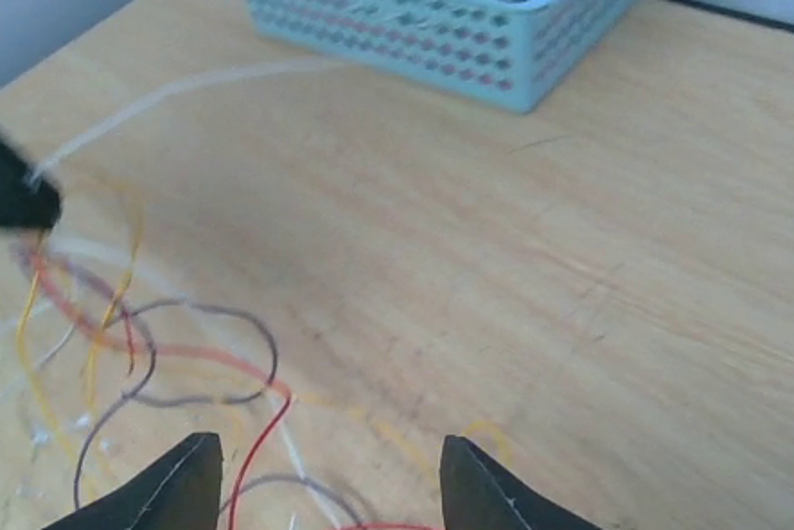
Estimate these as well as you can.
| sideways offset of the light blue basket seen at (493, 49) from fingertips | 9.4 centimetres to the right. |
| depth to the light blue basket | 43.9 centimetres. |
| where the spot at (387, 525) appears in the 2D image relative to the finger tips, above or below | Below. |
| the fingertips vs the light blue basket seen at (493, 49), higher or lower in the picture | Lower. |
